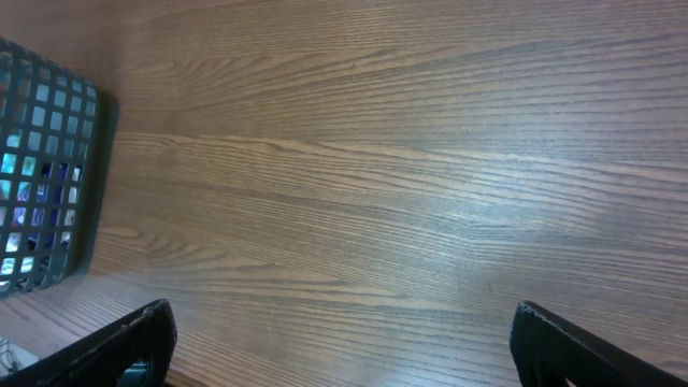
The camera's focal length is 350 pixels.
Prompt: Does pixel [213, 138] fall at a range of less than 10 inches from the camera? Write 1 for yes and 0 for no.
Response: 0

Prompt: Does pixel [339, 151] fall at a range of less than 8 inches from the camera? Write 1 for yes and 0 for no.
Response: 0

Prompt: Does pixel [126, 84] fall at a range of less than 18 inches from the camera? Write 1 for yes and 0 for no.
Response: 0

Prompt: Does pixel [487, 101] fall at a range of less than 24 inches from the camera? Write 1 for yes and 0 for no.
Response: 1

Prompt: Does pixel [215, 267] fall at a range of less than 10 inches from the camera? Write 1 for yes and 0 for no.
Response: 0

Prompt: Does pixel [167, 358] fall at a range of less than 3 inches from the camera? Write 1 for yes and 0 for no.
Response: 0

